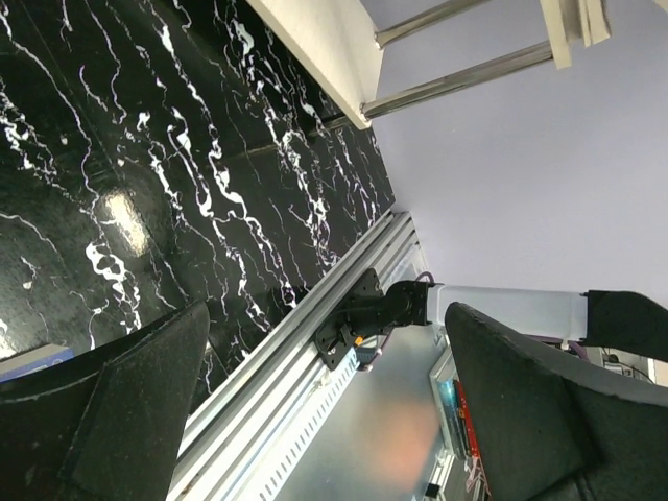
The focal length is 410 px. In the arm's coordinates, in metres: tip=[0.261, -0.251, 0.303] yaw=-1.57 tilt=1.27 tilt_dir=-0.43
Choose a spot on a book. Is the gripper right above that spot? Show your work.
Book: at (47, 355)
Going straight down, the gripper lands at: (33, 316)
Gap right in the image ≈ 0.005 m
Gap up in the image ≈ -0.029 m
Image right, in the arm's axes = (cos(yaw), sin(yaw)) = (cos(-1.57), sin(-1.57)) = (0.001, -1.000)
Image up, in the arm's axes = (-sin(yaw), cos(yaw)) = (1.000, 0.001)
Move = gap right · image right + gap up · image up = 0.005 · (0.001, -1.000) + (-0.029) · (1.000, 0.001) = (-0.029, -0.005) m
Goal = tip + move = (0.261, -0.251) + (-0.029, -0.005) = (0.232, -0.256) m
Length of the move = √((-0.029)² + (-0.005)²) = 0.029 m
Lined up (within 0.02 m)? 0.029 ≥ 0.02, so no
